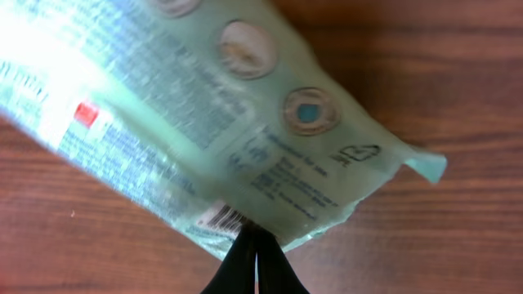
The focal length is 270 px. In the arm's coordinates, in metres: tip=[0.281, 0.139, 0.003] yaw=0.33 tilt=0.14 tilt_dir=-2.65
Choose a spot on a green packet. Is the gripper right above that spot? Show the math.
Green packet: pixel (173, 91)
Where the gripper would land: (262, 222)
Offset right in the image ≈ -0.021 m
Offset up in the image ≈ 0.056 m
Image right, in the arm's axes = (cos(yaw), sin(yaw)) = (cos(0.33), sin(0.33)) = (0.946, 0.324)
Image up, in the arm's axes = (-sin(yaw), cos(yaw)) = (-0.324, 0.946)
Move = offset right · image right + offset up · image up = -0.021 · (0.946, 0.324) + 0.056 · (-0.324, 0.946) = (-0.038, 0.046) m
Goal = tip + move = (0.281, 0.139) + (-0.038, 0.046) = (0.243, 0.185) m
Distance to move = √((-0.038)² + 0.046²) = 0.060 m
Lined up (within 0.02 m)? 0.060 ≥ 0.02, so no
